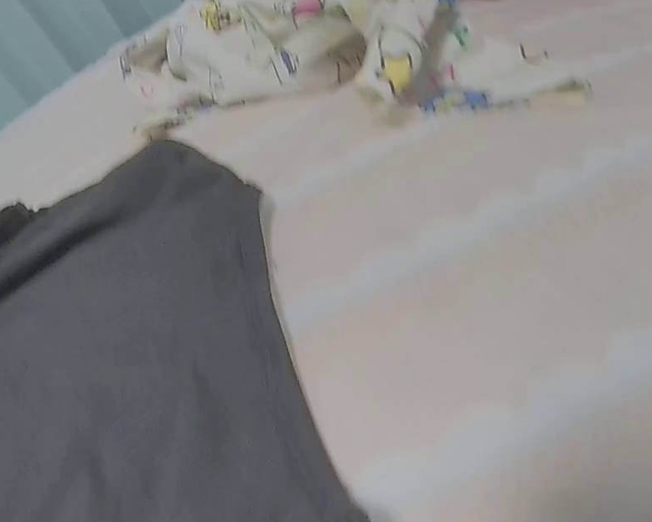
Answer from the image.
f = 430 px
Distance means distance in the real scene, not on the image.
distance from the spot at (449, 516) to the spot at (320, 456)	4 cm
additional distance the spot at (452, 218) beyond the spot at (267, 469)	6 cm
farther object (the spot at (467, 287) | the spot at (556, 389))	the spot at (467, 287)
